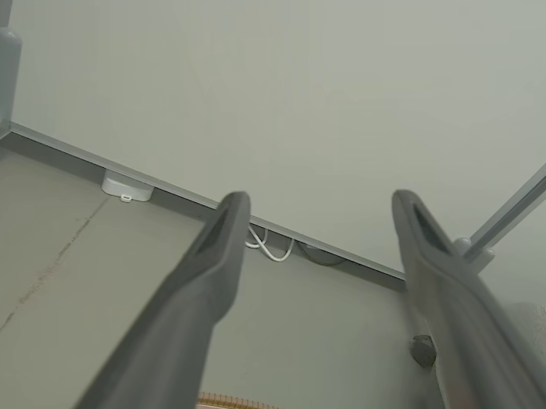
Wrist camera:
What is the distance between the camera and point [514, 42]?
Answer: ~22.3 inches
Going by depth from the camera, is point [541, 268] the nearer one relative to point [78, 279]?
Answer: no
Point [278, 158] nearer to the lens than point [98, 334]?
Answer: no
